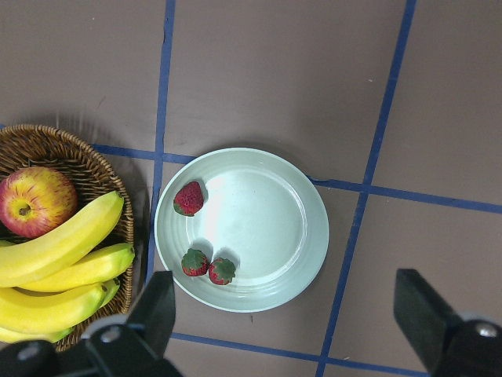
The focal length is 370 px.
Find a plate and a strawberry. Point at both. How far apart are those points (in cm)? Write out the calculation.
Plate: pixel (262, 219), depth ≈ 42.5 cm
Strawberry: pixel (222, 269), depth ≈ 42.1 cm
Difference in the image plane ≈ 7.3 cm
Depth difference = 42.5 - 42.1 = 0.4 cm
Distance = √(difference in the image plane² + depth difference²) = √(7.3² + 0.4²) = 7.3 cm
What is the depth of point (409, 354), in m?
0.47
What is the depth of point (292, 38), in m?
0.38
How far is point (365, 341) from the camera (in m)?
0.47
